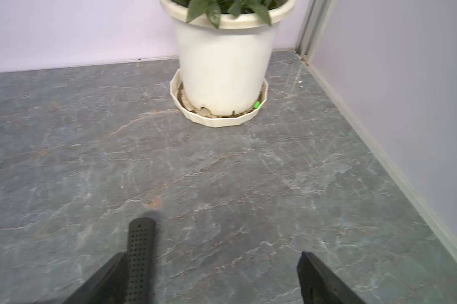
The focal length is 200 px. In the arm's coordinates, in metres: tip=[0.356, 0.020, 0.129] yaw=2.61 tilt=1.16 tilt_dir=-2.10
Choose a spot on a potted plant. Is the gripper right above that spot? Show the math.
Potted plant: pixel (227, 16)
Where the gripper would land: (213, 297)
Offset right in the image ≈ 0.013 m
Offset up in the image ≈ 0.198 m
Image right, in the arm's axes = (cos(yaw), sin(yaw)) = (cos(2.61), sin(2.61)) = (-0.862, 0.507)
Image up, in the arm's axes = (-sin(yaw), cos(yaw)) = (-0.507, -0.862)
Move = offset right × image right + offset up × image up = 0.013 × (-0.862, 0.507) + 0.198 × (-0.507, -0.862) = (-0.112, -0.164) m
New position = tip + move = (0.356, 0.020) + (-0.112, -0.164) = (0.244, -0.144) m
Length of the move = √((-0.112)² + (-0.164)²) = 0.199 m
Lined up (within 0.02 m)? 0.199 ≥ 0.02, so no
